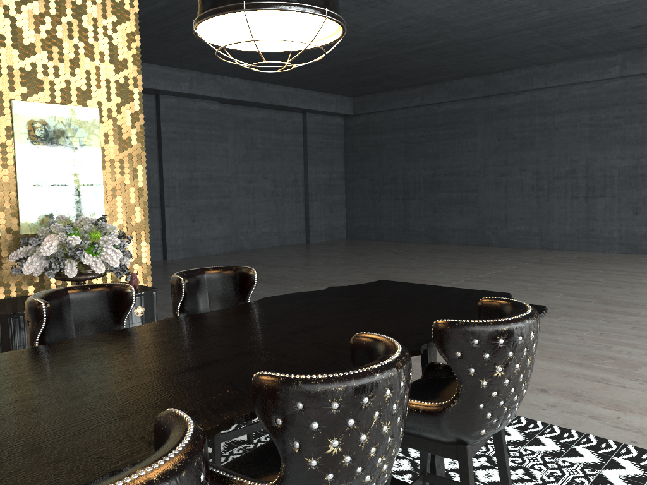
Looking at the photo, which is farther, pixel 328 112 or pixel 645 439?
pixel 328 112

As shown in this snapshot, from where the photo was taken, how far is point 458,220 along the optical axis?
15.0 metres

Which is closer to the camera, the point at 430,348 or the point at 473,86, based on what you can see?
the point at 430,348

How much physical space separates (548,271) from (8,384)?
9.67 meters

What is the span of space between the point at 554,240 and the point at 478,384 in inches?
495

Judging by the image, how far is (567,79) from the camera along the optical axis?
12.7 metres

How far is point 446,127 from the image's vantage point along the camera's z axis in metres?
15.0

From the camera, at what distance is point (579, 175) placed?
1282cm

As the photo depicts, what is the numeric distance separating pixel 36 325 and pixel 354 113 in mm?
15272

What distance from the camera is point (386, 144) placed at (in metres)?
16.4

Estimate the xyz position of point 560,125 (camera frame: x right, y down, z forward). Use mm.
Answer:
(5513, -2592, 13020)

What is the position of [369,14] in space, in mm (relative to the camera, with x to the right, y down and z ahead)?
(746, -3568, 9001)

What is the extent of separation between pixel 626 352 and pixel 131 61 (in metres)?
5.28

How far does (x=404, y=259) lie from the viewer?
12278mm

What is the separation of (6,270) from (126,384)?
3.32m

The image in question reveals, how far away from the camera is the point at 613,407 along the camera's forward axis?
385cm

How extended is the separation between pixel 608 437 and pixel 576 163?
1070cm

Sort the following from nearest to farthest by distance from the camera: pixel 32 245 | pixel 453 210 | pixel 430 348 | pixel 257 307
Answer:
1. pixel 430 348
2. pixel 257 307
3. pixel 32 245
4. pixel 453 210

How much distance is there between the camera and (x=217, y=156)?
45.9ft

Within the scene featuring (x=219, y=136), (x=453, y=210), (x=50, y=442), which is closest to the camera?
(x=50, y=442)

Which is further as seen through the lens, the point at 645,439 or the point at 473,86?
the point at 473,86

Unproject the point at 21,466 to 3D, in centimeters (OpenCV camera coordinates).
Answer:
(-68, 52, 126)

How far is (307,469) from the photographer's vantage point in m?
1.30
